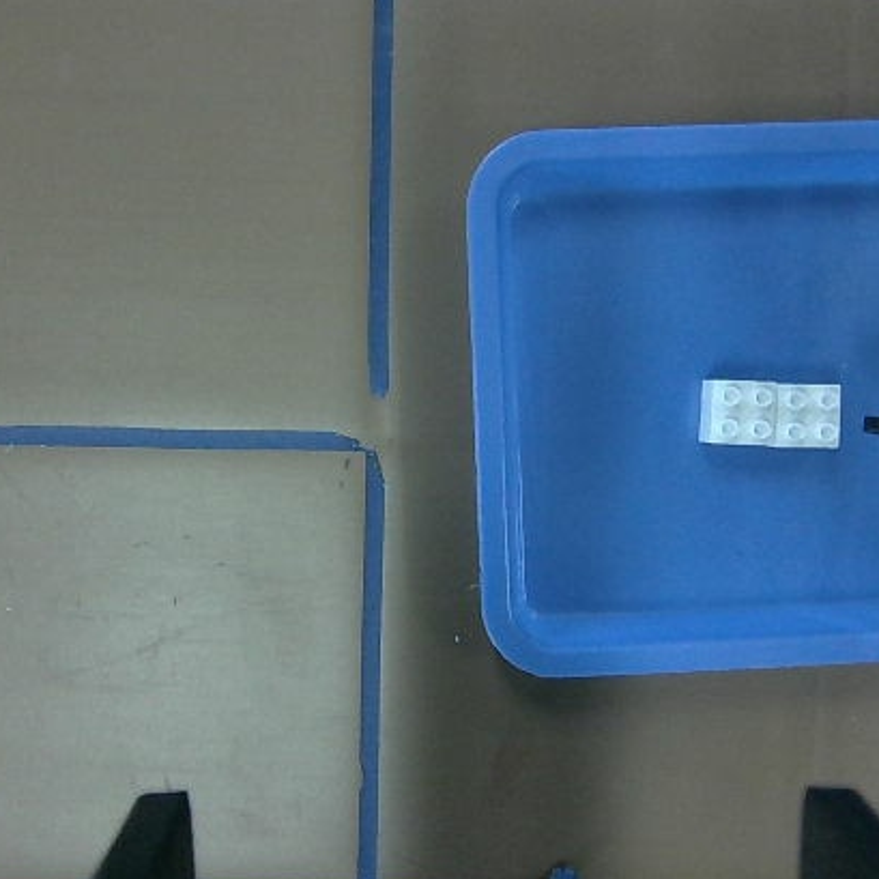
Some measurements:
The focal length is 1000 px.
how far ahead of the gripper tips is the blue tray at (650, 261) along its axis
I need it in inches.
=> In the gripper's forward direction, the gap from the tips to the blue tray at (650, 261) measures 14.4 inches.
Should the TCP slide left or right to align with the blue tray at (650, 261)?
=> For alignment with the blue tray at (650, 261), the direction of travel is right.
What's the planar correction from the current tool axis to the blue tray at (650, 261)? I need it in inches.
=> In the tool frame, pointing the fingers straight at the blue tray at (650, 261) calls for a shift of 3.9 inches to the right and 4.3 inches up.
